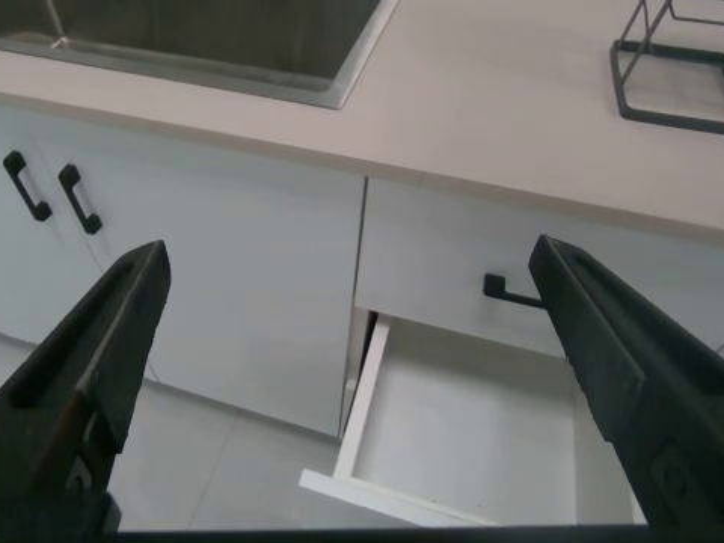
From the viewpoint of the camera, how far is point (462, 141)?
43.1 cm

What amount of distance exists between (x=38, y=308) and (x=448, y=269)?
725 mm

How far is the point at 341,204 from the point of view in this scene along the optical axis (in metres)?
0.468

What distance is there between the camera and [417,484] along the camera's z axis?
2.158 ft

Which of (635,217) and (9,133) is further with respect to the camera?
(9,133)

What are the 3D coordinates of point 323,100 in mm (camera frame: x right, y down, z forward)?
(-37, -154, 447)

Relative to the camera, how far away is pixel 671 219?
15.50 inches

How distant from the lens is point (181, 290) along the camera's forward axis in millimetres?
662

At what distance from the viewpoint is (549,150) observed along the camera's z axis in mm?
439

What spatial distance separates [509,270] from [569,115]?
15.5 cm

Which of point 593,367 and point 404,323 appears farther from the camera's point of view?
point 404,323

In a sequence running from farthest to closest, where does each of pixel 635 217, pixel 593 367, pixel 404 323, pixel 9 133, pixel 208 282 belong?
1. pixel 404 323
2. pixel 208 282
3. pixel 9 133
4. pixel 635 217
5. pixel 593 367

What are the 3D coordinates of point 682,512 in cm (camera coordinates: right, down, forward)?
(5.0, 3.8, 8.2)

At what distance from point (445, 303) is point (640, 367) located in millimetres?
461

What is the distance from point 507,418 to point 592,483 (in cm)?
12.8

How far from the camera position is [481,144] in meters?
0.431

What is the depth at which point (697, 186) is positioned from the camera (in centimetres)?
43.0

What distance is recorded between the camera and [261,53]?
81.2cm

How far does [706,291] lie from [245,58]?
0.725 metres

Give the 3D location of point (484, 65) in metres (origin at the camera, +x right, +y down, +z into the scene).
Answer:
(0.126, -0.216, 0.535)

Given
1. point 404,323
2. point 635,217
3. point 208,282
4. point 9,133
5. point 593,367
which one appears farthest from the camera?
point 404,323

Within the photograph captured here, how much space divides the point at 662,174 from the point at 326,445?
0.747 metres

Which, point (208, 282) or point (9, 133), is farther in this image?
point (208, 282)
